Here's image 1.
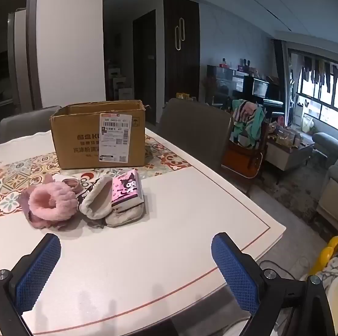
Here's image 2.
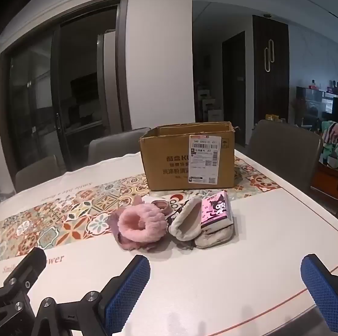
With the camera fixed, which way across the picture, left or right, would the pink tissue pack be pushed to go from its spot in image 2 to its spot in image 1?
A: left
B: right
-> A
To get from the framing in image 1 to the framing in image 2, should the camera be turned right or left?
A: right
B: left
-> B
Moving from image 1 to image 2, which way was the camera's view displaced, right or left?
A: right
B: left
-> B
